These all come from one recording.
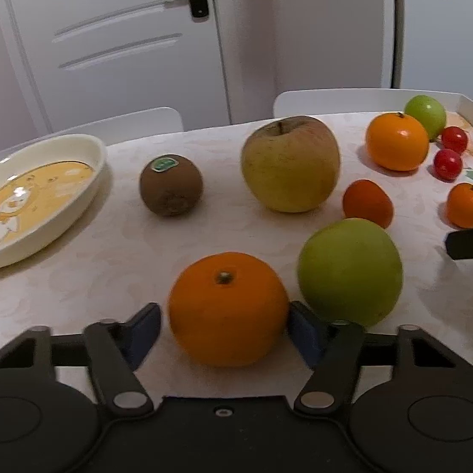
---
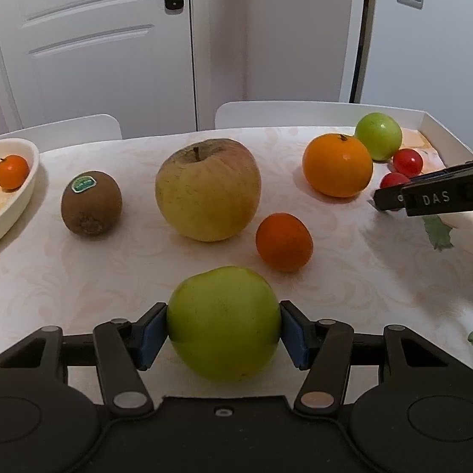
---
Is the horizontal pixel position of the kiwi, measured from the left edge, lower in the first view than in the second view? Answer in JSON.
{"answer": "no"}
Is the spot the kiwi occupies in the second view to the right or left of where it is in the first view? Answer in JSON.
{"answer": "left"}
